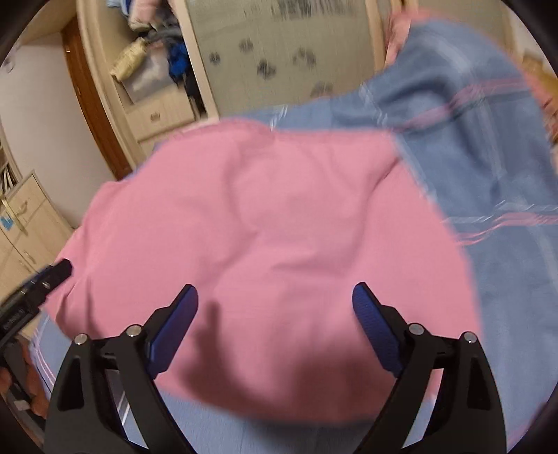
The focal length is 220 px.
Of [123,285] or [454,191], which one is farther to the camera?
[454,191]

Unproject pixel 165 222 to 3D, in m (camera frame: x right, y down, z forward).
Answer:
(-0.099, -0.005, 0.176)

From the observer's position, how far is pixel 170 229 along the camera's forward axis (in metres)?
0.171

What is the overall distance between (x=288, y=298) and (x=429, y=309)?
0.103 metres

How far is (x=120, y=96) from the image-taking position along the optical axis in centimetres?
81.7

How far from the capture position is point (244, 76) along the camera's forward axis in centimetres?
75.0

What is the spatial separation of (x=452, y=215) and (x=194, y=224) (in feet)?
1.107

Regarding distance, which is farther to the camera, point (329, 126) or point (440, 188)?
point (329, 126)

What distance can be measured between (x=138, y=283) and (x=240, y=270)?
9.1 cm

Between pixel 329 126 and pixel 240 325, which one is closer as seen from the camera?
pixel 240 325

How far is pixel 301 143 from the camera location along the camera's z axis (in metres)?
0.253

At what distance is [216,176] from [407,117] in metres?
0.477

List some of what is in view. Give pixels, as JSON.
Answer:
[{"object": "blue plaid quilt", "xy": [470, 115]}]

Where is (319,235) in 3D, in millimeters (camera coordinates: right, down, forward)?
(33, 6, 162)

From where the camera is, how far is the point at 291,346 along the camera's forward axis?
0.117 metres

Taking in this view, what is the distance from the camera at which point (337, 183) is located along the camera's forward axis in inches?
7.82

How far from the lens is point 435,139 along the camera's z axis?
1.192ft

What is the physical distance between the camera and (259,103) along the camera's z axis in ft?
2.761
